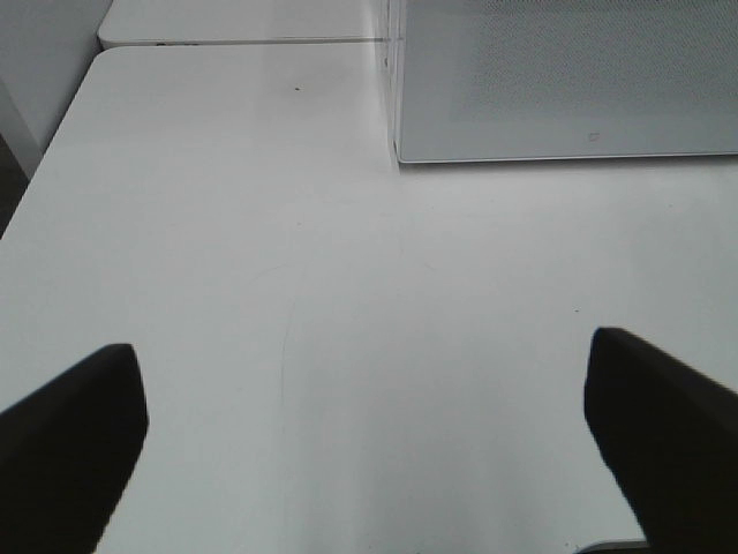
| closest between pixel column 113, row 477 and pixel column 99, row 61 | Pixel column 113, row 477. |
| pixel column 532, row 328 depth (from camera) | 0.413 meters. |
| greater camera distance (pixel column 132, row 65, pixel column 588, row 240) | Pixel column 132, row 65. |
| Distance (pixel column 337, row 247, pixel column 532, row 328) | 0.166 meters. |
| pixel column 517, row 271 depth from viewpoint | 0.447 meters. |
| pixel column 337, row 247 observed depth | 0.470 meters. |
